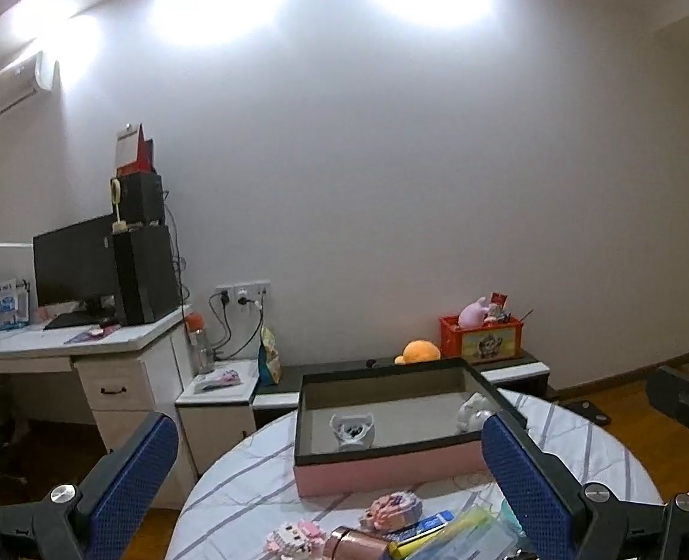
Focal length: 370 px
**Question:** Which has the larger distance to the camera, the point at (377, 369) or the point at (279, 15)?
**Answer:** It would be the point at (279, 15).

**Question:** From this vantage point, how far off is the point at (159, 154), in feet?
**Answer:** The point at (159, 154) sits about 4.8 ft away.

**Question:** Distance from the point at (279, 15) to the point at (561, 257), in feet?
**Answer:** About 5.9 ft, straight-line.

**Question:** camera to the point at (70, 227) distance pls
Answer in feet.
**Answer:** Approximately 4.3 ft.

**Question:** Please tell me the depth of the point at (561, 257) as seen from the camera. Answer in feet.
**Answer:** Close to 5.3 ft.

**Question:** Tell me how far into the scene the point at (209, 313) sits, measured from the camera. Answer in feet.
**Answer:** That's 5.1 ft.

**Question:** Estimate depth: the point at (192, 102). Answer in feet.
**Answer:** About 4.7 ft from the camera.

